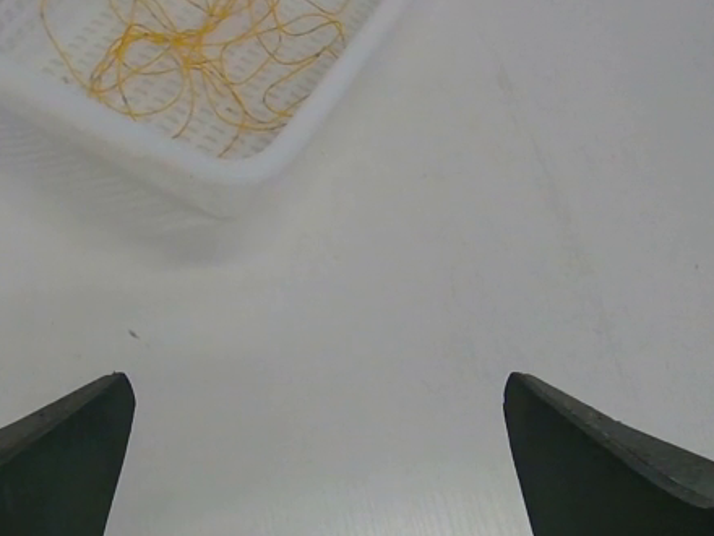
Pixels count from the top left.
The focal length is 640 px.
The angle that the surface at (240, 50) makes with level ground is 1 deg.
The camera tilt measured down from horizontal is 60 deg.
